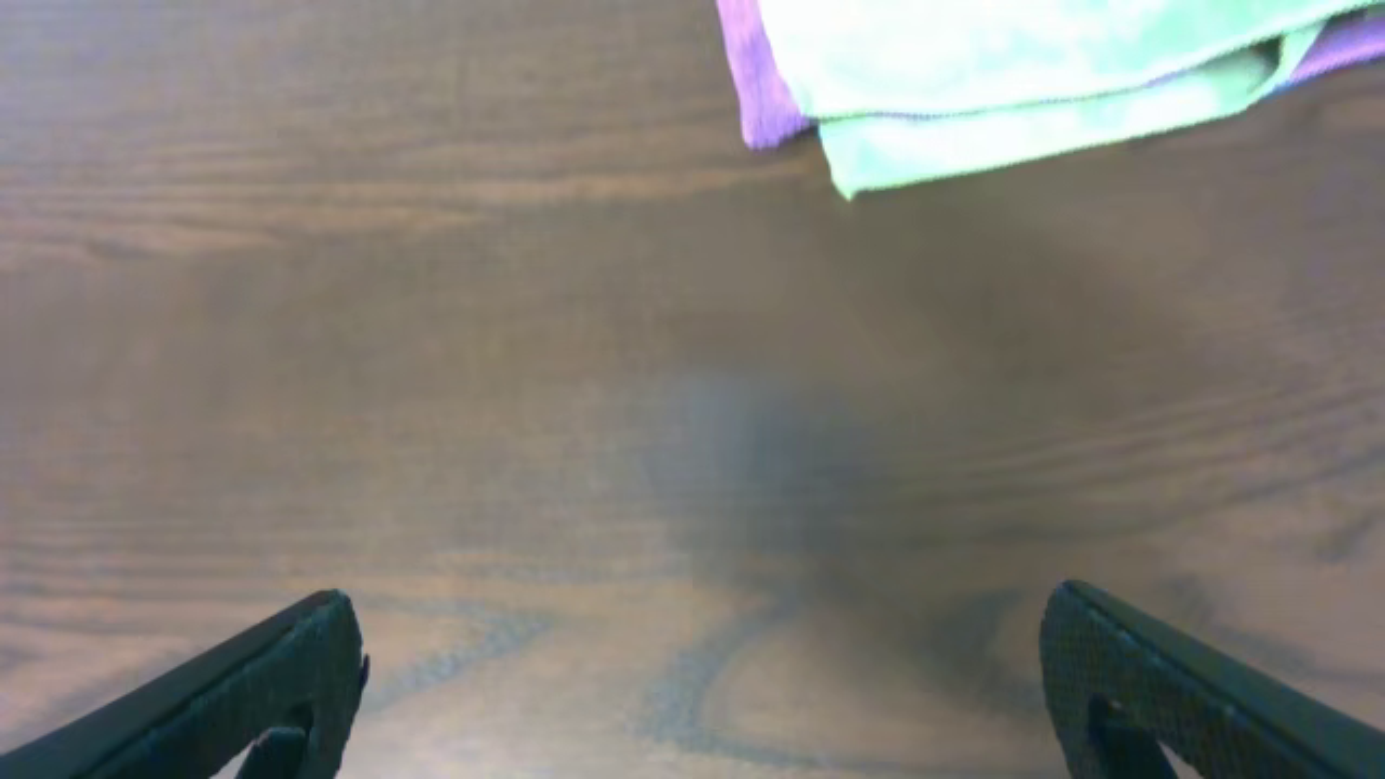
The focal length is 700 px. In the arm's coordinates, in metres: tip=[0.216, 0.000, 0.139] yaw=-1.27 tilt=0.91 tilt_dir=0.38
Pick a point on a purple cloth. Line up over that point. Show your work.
Purple cloth: pixel (1349, 44)
Going straight down, the gripper lands at: (730, 704)
Offset right in the image: about 0.255 m
Offset up in the image: about 0.241 m
Image right, in the arm's axes = (cos(yaw), sin(yaw)) = (cos(-1.27), sin(-1.27)) = (0.296, -0.955)
Image up, in the arm's axes = (-sin(yaw), cos(yaw)) = (0.955, 0.296)
Move = offset right * image right + offset up * image up = 0.255 * (0.296, -0.955) + 0.241 * (0.955, 0.296) = (0.306, -0.172) m
New position = tip + move = (0.216, 0.000) + (0.306, -0.172) = (0.522, -0.172) m
Length of the move = sqrt(0.306^2 + (-0.172)^2) = 0.351 m
Lined up before moving (within 0.02 m)? 0.351 >= 0.02, so no
